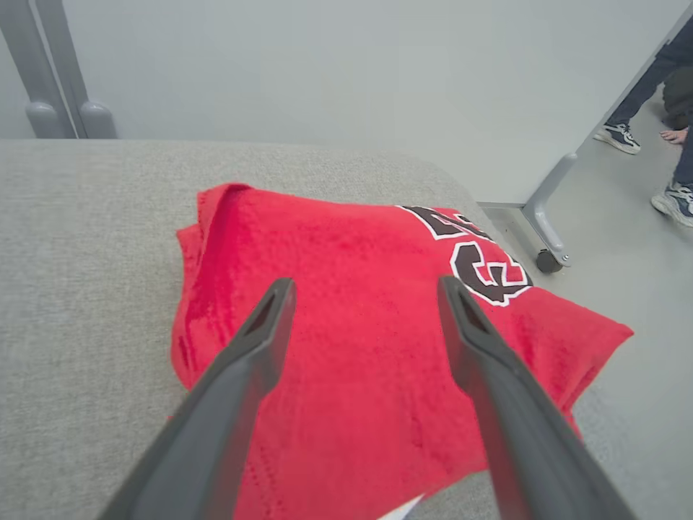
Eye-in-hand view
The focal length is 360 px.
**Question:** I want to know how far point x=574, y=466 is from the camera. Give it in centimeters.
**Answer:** Depth: 5.5 cm.

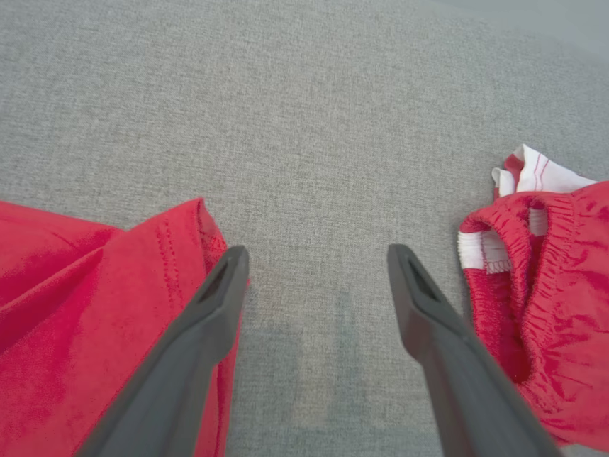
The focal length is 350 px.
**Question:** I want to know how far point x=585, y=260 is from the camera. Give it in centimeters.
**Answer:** Depth: 18.5 cm.

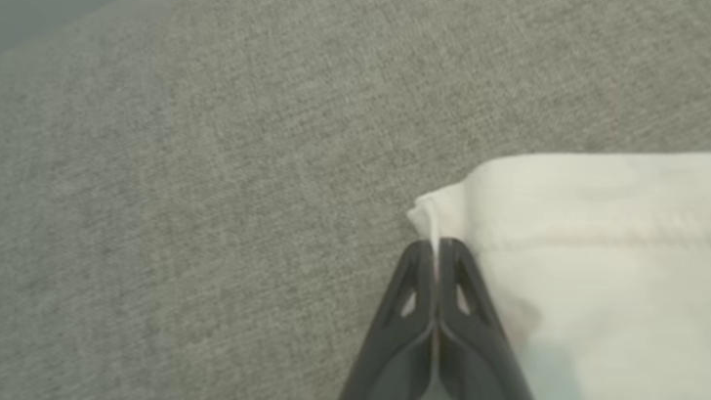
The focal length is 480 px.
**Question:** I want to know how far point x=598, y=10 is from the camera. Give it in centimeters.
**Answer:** Depth: 10.9 cm.

